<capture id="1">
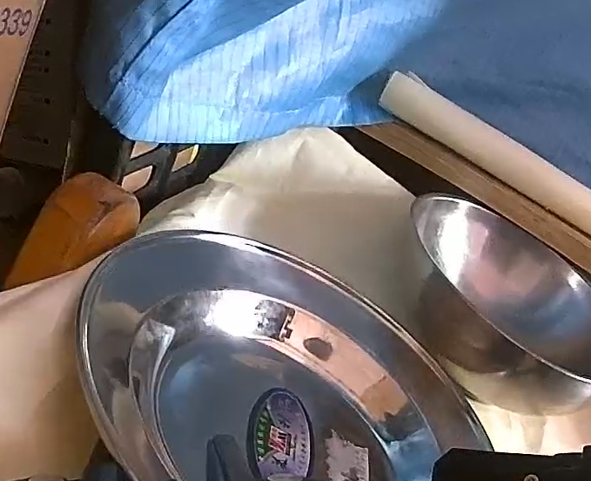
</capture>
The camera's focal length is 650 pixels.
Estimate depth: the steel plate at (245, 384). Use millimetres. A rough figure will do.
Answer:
204 millimeters
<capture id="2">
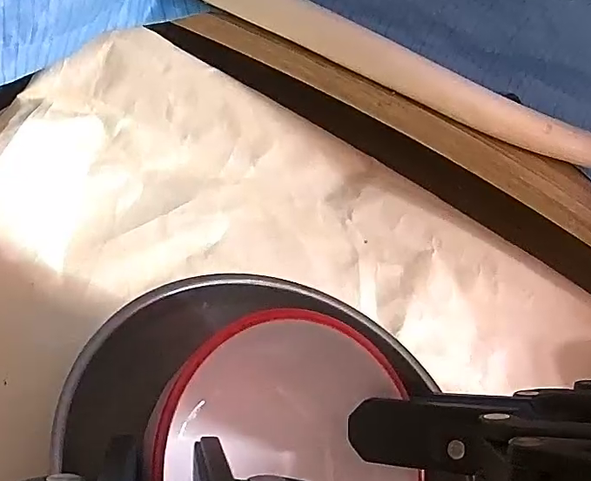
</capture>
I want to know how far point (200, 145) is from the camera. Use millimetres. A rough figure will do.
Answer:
310 millimeters
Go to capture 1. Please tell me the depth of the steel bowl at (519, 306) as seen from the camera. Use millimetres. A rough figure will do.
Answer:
306 millimeters
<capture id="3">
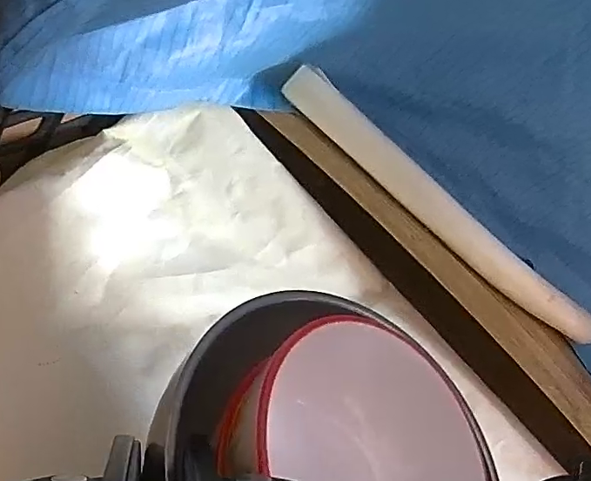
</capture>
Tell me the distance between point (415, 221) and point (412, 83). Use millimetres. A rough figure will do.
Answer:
75 millimeters
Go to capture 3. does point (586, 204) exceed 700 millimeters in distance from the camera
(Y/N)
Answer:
N
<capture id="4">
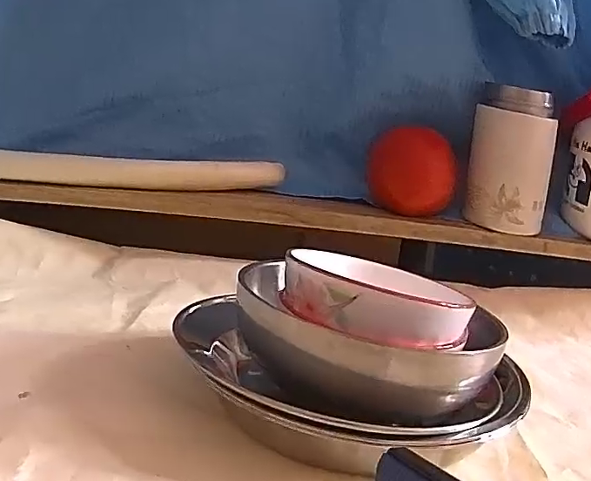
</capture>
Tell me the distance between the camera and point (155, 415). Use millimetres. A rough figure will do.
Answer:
273 millimeters
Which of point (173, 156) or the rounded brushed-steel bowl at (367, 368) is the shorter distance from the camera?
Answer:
The rounded brushed-steel bowl at (367, 368)
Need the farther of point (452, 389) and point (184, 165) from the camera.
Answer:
Point (184, 165)
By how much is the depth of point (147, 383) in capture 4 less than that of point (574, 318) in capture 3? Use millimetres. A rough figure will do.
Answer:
58 millimeters
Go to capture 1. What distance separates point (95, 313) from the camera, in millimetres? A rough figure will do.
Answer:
167 millimeters
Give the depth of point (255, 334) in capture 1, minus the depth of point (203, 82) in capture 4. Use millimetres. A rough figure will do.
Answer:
-282 millimeters
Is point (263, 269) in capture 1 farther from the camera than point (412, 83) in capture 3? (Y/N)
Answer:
N
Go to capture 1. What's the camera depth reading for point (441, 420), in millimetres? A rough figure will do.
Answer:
219 millimeters
